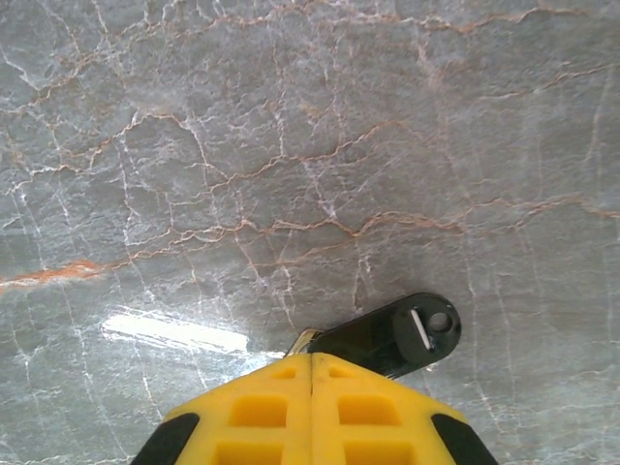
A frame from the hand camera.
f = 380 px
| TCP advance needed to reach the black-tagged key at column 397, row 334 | 1.8cm |
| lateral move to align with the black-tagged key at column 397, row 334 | right: 2.4cm |
